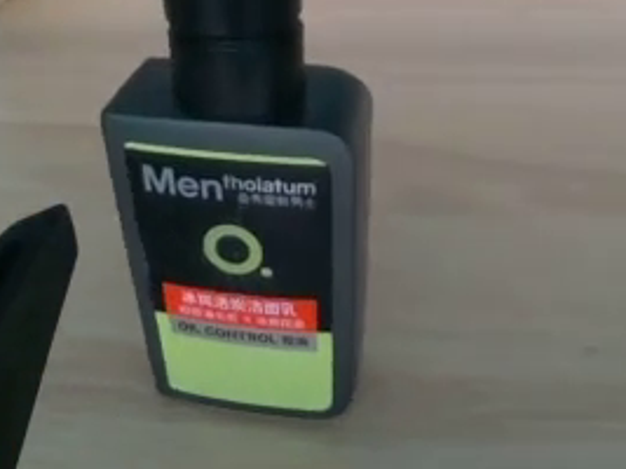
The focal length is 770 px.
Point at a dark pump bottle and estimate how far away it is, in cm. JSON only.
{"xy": [235, 120], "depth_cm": 19.0}
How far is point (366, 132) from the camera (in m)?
0.210
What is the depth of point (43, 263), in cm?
10.6
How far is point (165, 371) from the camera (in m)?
0.243
